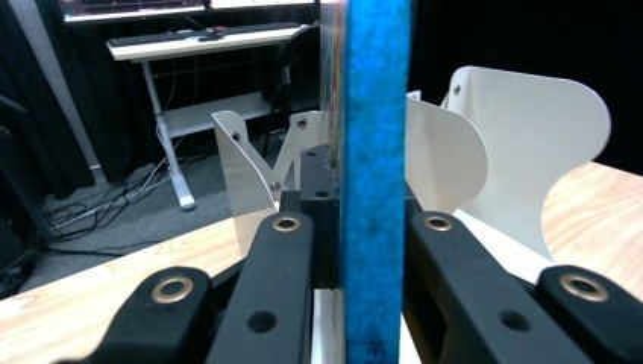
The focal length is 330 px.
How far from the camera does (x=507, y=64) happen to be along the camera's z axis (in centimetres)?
112.5

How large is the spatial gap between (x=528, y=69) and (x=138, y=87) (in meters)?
1.836

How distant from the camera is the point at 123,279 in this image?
33.4 centimetres

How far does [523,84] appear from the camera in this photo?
298 mm

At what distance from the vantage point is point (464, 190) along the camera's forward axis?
0.949 ft

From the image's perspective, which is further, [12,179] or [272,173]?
[12,179]

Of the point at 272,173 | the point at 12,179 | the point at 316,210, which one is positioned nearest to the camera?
the point at 316,210

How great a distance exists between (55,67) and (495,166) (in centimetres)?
198.5

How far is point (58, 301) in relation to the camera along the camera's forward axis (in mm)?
315

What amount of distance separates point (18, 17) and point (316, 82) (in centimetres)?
134.6

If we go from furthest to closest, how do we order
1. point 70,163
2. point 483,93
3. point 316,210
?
point 70,163 > point 483,93 > point 316,210

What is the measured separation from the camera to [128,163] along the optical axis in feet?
6.156

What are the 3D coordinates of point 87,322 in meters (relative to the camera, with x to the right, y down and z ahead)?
(-0.209, 0.125, 0.291)

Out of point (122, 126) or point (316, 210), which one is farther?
point (122, 126)

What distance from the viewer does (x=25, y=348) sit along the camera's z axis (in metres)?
0.272

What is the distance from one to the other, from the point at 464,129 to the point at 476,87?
0.097 metres

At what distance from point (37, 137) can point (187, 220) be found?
0.858 m

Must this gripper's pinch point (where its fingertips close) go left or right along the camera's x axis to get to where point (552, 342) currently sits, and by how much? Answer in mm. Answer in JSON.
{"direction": "right", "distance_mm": 23}

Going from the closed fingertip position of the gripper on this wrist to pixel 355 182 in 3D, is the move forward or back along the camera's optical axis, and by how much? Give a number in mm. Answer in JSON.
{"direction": "back", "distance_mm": 52}

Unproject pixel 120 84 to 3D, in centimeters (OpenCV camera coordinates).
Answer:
(-106.4, -51.9, 172.7)

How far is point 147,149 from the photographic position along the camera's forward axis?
195.2 cm

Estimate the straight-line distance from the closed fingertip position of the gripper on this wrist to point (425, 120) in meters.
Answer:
0.217

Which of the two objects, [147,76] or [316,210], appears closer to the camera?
[316,210]

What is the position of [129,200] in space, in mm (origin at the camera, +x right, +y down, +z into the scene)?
(-1002, 97, 1707)

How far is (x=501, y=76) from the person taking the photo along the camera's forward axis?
31.4 centimetres

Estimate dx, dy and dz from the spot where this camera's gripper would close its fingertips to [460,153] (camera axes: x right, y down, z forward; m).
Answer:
(0.109, -0.026, 0.171)

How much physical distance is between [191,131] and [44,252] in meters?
0.835
